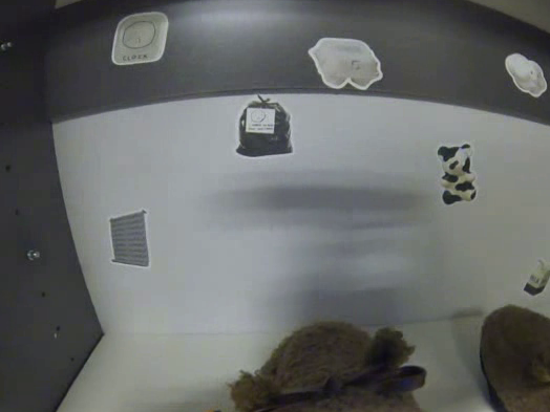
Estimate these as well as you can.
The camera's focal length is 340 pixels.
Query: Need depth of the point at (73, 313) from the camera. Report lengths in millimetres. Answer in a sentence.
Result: The depth of the point at (73, 313) is 201 mm.
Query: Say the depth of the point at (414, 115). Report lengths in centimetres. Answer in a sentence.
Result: The depth of the point at (414, 115) is 21.0 cm.
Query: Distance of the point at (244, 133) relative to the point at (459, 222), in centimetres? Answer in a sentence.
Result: Taking depth into account, the point at (459, 222) and the point at (244, 133) are 17.2 cm apart.
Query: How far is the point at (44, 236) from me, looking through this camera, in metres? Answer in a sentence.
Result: The point at (44, 236) has a depth from the camera of 0.181 m.
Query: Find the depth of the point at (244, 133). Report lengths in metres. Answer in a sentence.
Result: Relative to the camera, the point at (244, 133) sits at a depth of 0.208 m.
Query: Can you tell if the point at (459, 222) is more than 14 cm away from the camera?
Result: yes
